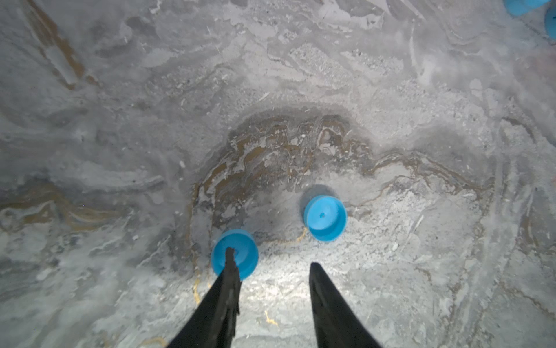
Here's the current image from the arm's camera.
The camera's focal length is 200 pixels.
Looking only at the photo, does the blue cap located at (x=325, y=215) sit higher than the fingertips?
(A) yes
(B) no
(A)
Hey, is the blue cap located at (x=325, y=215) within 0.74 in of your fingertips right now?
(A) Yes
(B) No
(B)
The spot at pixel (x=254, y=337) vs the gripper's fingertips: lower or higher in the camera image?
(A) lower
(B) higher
(A)
